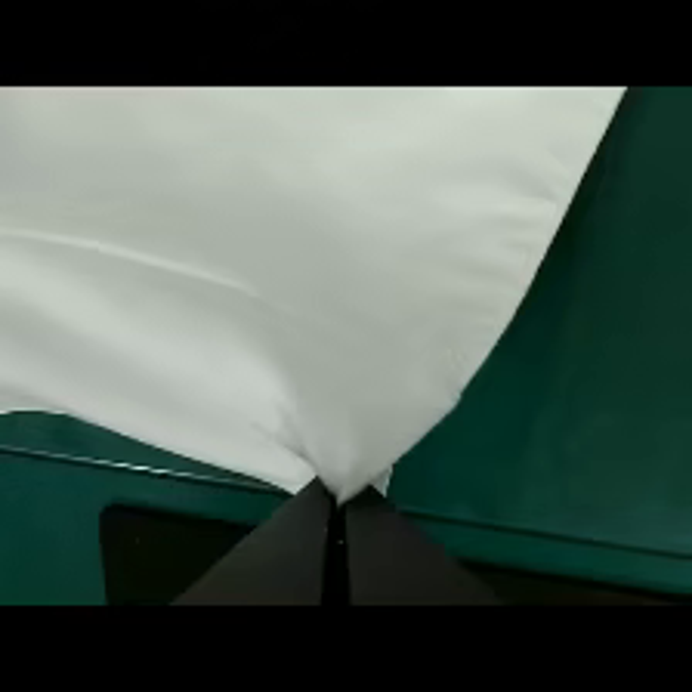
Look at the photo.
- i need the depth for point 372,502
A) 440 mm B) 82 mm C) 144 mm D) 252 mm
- C)
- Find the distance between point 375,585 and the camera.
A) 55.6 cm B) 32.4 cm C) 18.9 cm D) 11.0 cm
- D)
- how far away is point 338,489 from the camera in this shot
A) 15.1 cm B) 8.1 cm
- A)
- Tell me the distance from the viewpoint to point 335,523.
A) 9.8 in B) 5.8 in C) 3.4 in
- B)
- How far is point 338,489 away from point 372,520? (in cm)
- 1.9 cm
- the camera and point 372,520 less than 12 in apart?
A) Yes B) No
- A)
